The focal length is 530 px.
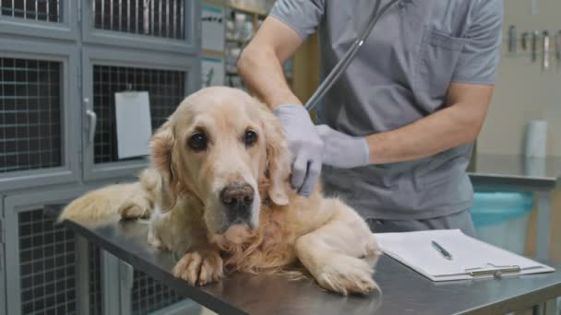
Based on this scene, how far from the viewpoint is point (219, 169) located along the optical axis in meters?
0.91

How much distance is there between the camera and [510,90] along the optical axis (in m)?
3.36

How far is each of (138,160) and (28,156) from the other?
53 cm

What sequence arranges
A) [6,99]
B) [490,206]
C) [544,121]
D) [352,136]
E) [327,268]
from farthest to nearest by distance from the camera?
[544,121], [490,206], [6,99], [352,136], [327,268]

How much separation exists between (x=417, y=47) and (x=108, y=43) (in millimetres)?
1407

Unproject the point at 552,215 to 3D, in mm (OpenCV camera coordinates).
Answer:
(1471, 312, 2885)

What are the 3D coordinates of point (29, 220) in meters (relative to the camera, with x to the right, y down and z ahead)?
(-1.00, 0.25, 2.12)

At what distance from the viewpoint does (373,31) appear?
1.42 metres

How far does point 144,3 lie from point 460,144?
176cm

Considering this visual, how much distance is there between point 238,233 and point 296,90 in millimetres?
3383

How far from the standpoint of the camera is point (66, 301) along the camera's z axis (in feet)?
7.54

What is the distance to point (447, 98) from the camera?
1.46 meters

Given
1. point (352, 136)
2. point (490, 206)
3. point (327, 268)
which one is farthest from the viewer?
point (490, 206)

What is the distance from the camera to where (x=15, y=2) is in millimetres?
2014

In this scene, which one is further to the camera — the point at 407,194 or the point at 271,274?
the point at 407,194

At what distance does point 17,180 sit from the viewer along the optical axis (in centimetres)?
199

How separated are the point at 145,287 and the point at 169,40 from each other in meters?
1.24

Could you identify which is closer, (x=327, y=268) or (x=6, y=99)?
(x=327, y=268)

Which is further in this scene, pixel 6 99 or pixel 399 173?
pixel 6 99

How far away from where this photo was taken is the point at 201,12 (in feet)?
9.41

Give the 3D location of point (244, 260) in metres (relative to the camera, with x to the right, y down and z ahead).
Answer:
(-0.07, 0.19, 0.99)

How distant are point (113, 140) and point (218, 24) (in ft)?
3.62

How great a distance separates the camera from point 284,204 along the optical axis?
1.01 meters
